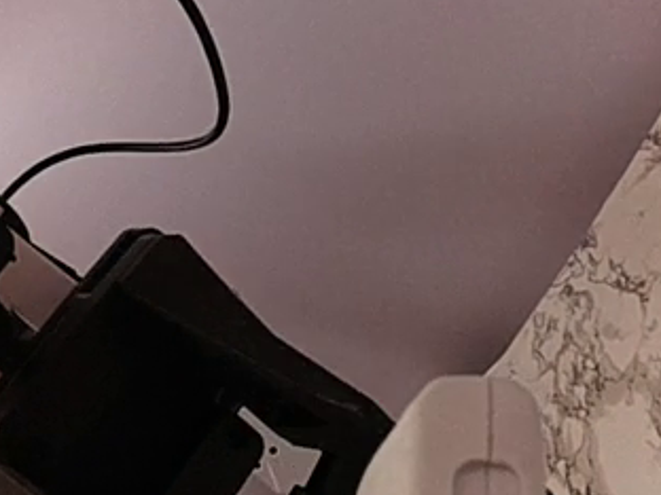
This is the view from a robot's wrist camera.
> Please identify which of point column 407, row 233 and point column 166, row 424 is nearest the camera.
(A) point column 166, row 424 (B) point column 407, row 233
A
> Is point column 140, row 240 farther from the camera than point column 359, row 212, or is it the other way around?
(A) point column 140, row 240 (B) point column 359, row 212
B
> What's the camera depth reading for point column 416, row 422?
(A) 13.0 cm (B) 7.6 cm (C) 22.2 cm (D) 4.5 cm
B
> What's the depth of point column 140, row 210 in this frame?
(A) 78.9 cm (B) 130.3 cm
A
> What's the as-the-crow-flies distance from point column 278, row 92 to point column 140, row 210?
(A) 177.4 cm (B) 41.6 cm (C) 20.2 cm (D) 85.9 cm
C
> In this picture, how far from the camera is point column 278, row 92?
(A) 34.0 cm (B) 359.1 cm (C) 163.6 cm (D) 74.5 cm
D
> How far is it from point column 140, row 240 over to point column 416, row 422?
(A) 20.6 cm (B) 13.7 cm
B
